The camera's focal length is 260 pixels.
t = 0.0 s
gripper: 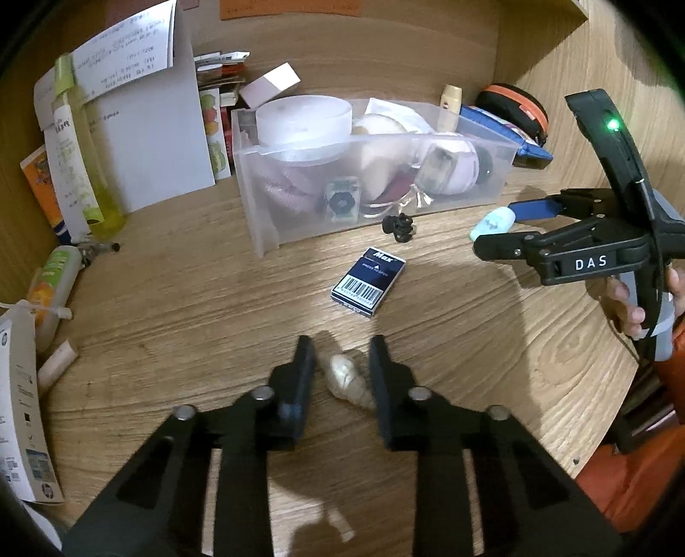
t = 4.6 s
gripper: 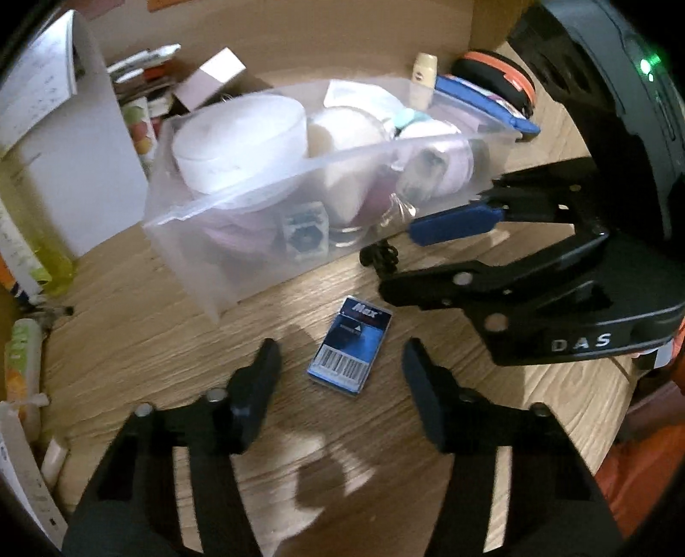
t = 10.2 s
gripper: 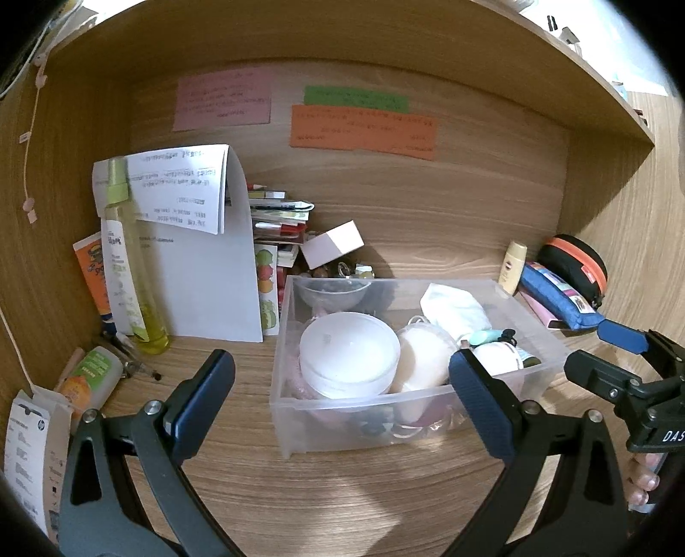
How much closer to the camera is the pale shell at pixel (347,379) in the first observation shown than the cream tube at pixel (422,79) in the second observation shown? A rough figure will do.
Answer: 205 mm
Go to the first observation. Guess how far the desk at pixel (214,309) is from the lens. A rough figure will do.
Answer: 145 mm
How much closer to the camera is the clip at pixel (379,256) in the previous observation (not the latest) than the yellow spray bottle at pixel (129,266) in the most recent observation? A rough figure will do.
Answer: 39 mm
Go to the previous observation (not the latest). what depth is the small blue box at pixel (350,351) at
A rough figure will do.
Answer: 123 mm
